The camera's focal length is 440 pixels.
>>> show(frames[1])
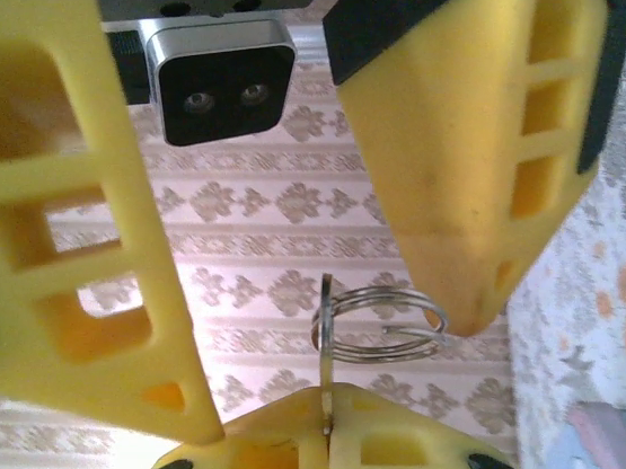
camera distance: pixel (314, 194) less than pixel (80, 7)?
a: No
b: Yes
a: No
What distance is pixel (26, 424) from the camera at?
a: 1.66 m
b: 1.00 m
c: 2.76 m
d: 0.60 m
d: 0.60 m
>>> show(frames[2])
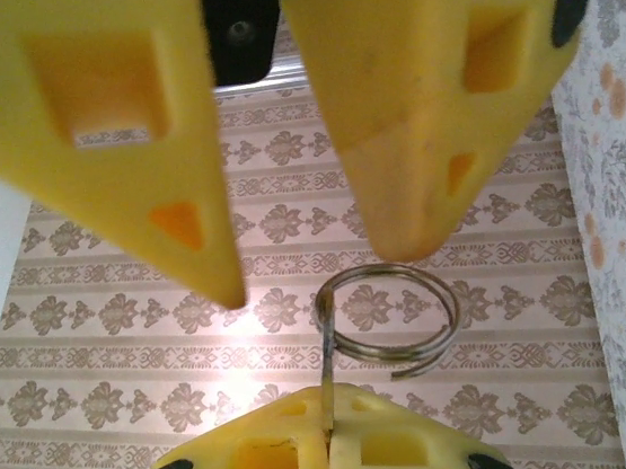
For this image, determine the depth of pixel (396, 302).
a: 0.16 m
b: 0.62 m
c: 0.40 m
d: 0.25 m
b: 0.62 m
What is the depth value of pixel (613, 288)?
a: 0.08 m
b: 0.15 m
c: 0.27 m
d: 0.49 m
d: 0.49 m
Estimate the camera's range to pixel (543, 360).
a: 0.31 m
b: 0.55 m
b: 0.55 m
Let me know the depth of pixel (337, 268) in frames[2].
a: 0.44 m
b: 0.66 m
b: 0.66 m
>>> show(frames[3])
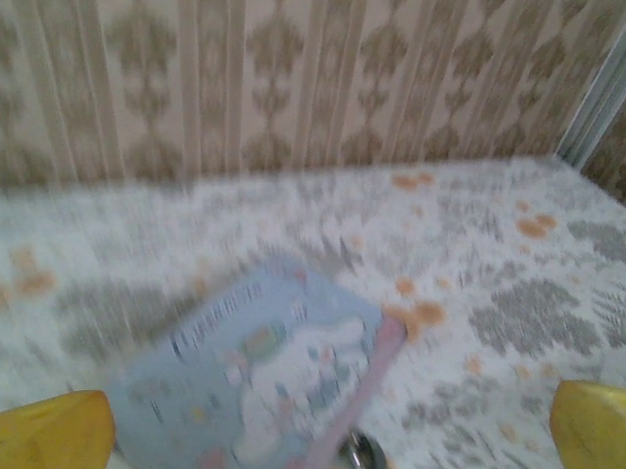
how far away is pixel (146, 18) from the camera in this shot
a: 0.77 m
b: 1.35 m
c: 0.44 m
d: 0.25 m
c: 0.44 m
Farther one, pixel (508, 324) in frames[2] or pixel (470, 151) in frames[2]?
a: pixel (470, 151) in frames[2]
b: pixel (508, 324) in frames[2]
b: pixel (508, 324) in frames[2]
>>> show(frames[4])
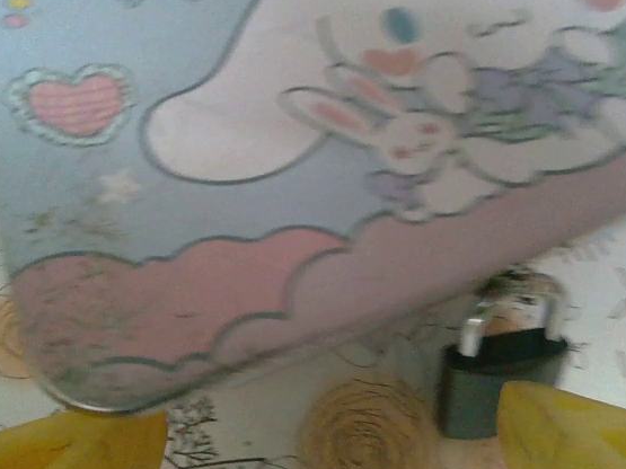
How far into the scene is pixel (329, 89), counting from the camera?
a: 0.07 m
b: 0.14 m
a: 0.07 m
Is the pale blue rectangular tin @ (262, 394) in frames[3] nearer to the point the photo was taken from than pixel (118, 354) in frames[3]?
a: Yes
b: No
a: Yes
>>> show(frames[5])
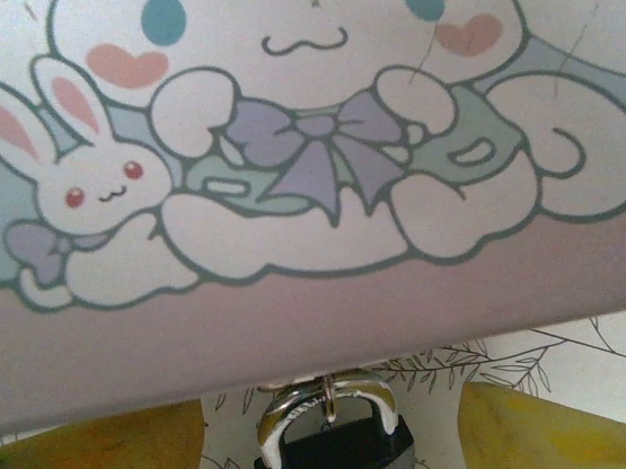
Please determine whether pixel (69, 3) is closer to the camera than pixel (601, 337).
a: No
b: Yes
b: Yes
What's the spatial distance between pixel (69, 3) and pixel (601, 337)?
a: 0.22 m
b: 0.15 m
b: 0.15 m
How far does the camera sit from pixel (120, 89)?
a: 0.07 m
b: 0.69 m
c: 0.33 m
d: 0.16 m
a: 0.07 m
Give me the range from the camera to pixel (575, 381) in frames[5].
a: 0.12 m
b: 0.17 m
a: 0.12 m
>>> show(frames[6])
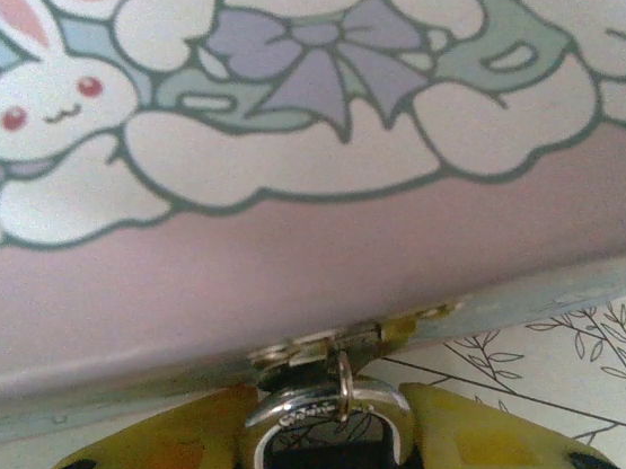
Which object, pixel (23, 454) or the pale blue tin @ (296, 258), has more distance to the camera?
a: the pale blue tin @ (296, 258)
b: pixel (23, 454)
b: pixel (23, 454)
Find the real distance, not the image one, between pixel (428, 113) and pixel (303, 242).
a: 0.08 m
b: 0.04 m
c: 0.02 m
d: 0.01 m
c: 0.02 m
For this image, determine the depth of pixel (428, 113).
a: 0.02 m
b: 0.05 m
b: 0.05 m
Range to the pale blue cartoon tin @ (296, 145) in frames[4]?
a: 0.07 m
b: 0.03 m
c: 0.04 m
a: 0.07 m
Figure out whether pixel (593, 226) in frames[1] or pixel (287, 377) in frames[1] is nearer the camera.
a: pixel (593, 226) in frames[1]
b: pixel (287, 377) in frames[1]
a: pixel (593, 226) in frames[1]
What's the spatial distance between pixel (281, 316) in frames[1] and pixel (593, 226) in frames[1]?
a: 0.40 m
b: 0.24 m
a: 0.40 m
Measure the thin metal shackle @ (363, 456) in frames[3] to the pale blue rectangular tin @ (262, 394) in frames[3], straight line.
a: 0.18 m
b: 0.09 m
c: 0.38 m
b: 0.09 m
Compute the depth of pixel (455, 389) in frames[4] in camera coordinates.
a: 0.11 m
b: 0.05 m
a: 0.11 m
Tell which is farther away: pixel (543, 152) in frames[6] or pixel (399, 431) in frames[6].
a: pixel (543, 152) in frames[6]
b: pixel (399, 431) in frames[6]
b: pixel (399, 431) in frames[6]
